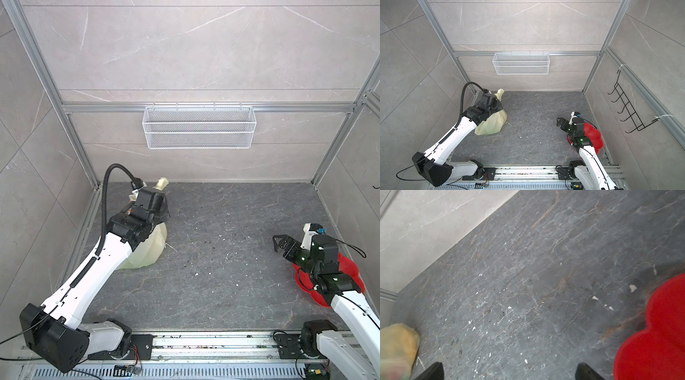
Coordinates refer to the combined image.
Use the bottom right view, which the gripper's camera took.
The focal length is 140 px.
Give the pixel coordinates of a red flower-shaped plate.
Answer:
(670, 337)

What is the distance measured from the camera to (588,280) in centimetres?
24.8

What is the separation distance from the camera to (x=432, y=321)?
0.404m

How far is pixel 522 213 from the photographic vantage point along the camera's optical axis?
391 mm

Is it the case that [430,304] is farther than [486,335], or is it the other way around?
[430,304]

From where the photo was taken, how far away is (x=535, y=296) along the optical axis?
278 mm

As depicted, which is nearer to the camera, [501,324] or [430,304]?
[501,324]

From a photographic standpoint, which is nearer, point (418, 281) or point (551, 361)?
point (551, 361)

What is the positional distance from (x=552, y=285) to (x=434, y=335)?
1.252 ft

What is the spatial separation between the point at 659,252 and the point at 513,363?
27.6cm

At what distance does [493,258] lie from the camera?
37.8 cm

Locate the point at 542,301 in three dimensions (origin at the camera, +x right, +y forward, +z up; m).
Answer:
(0.017, 0.268, -0.030)

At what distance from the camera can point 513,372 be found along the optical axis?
24.0 cm

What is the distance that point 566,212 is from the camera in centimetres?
32.3

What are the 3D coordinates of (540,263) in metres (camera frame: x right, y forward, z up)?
(0.014, 0.301, 0.042)

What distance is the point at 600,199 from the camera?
297mm

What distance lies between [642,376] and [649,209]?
0.754 feet

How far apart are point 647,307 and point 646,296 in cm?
5.7
